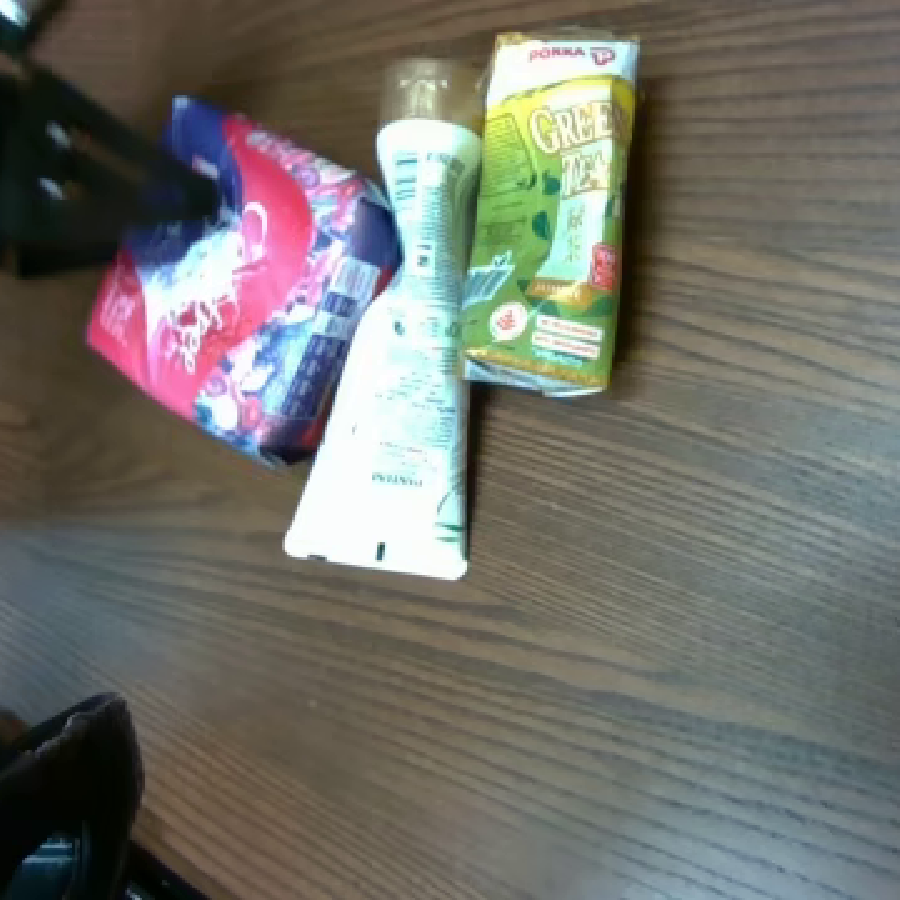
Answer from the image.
**Question:** In image coordinates where y increases downward, which object has the bigger y value: the cream tube or the packet seen at (563, 78)?
**Answer:** the cream tube

**Question:** Tap the packet seen at (563, 78) on its left side, camera view. Does the packet seen at (563, 78) end up closer or farther, relative to the cream tube?
**Answer:** farther

**Question:** Which way would you flick the packet seen at (563, 78), right or left from the camera's view, to shrink its gap to the cream tube?
**Answer:** left

